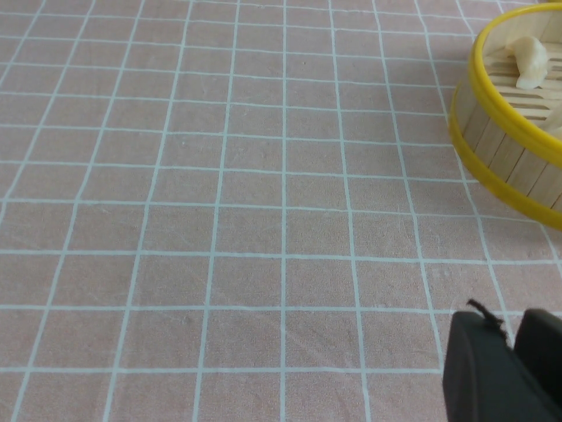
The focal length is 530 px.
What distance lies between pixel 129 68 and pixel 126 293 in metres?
0.23

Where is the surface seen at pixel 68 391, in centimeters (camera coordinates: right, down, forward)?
(-11.8, 10.1, 29.9)

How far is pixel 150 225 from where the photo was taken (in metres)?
0.37

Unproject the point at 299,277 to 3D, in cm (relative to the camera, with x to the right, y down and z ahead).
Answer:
(1.2, 4.4, 35.0)

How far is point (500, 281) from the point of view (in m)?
0.35

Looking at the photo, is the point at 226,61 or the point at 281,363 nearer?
the point at 281,363

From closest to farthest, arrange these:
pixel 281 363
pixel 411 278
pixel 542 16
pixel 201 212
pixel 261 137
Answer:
pixel 281 363, pixel 411 278, pixel 201 212, pixel 261 137, pixel 542 16

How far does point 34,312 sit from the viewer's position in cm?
32.8

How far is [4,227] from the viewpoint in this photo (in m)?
0.37

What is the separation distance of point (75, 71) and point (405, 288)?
340mm

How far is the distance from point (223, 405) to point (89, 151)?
0.23 meters

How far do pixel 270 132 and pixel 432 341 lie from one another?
0.21 meters

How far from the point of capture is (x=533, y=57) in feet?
1.44

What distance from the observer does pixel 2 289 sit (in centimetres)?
33.7

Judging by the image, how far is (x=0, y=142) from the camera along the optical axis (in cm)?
41.7

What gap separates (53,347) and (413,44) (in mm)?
417

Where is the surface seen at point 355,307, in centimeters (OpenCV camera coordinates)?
(4.8, 6.2, 33.7)

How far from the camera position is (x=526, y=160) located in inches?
14.40

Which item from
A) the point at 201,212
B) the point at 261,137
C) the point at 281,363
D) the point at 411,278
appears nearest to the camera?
the point at 281,363

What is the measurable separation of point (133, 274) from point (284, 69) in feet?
0.80

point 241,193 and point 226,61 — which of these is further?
point 226,61

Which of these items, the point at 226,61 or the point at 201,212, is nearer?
the point at 201,212

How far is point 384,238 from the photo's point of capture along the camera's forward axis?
37.3 centimetres
